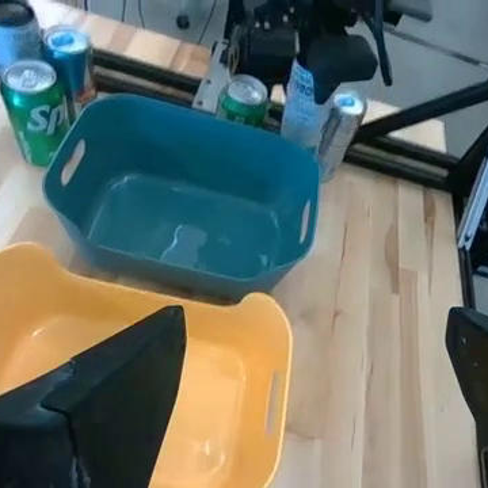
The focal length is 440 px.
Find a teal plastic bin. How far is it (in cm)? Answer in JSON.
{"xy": [180, 189], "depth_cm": 59.1}
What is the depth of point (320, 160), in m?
0.643
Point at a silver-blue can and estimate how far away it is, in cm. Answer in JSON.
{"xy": [21, 33], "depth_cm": 47.8}
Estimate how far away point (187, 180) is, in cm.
58.9
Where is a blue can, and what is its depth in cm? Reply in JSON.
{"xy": [68, 42], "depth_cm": 51.2}
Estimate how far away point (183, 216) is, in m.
0.571
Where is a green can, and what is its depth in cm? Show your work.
Location: (33, 90)
Edges: (9, 120), (66, 102)
Span in the image = sqrt((66 - 9)^2 + (120 - 102)^2) = 60 px
True span ≈ 6.7 cm
Distance = focal length * true span / span in the image = 440 * 6.7 / 60 = 49.1 cm
